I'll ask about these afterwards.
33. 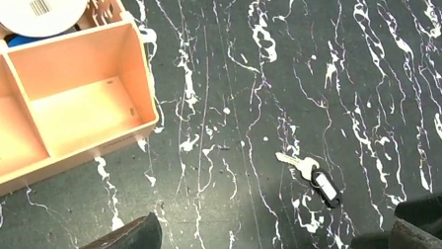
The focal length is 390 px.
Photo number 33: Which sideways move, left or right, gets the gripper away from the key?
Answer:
left
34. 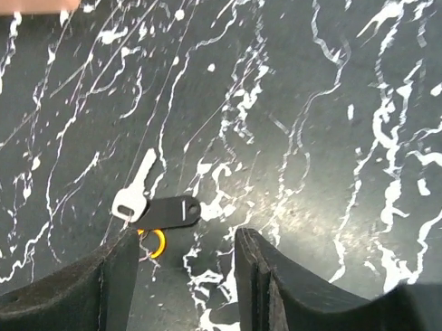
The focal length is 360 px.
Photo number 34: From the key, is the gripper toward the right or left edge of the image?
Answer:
right
